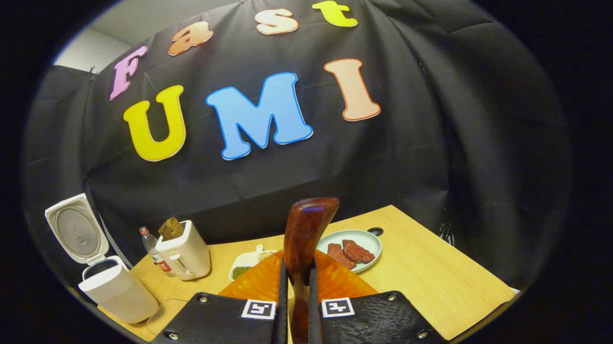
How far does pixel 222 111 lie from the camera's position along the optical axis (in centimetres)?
59.5

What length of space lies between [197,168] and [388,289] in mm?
739

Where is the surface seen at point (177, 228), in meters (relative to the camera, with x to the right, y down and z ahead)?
(-0.415, 0.211, 0.466)

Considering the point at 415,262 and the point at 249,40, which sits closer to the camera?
the point at 415,262

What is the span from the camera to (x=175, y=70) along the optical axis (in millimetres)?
517

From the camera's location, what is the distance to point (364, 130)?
0.673 meters

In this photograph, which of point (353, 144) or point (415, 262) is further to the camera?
point (353, 144)

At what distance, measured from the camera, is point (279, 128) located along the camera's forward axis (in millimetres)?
637

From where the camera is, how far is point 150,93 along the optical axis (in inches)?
20.09

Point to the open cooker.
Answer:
[118,293]

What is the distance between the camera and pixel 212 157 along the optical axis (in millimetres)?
617

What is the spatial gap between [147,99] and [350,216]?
3.462 feet

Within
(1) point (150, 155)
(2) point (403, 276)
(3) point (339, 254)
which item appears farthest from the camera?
(1) point (150, 155)

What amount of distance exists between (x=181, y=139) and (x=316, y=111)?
529 millimetres

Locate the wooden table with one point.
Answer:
(434,284)

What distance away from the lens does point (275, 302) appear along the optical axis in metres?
0.065

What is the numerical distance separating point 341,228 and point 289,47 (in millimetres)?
824

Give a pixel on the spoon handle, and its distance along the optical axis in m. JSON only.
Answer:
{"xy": [305, 231], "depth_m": 0.095}

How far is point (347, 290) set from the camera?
0.264 feet

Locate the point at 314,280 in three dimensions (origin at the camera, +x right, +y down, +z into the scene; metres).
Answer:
(0.006, 0.072, 0.091)
